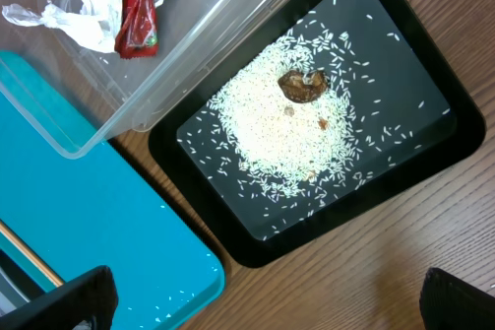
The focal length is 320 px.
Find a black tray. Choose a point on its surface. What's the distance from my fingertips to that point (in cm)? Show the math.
Where the fingertips would meet: at (266, 284), depth ≈ 9.5 cm
Black tray: at (450, 138), depth ≈ 28.7 cm
Ahead = object depth - fingertip depth = 28.7 - 9.5 = 19.2 cm
Right of the fingertips ≈ 16.6 cm
Down from the fingertips ≈ -6.1 cm
Total distance = sqrt(ahead^2 + right^2 + down^2) = sqrt(19.2^2 + 16.6^2 + (-6.1)^2) = 26.1 cm
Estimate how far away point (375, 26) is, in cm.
27.7
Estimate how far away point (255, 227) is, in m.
0.378
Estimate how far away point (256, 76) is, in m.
0.317
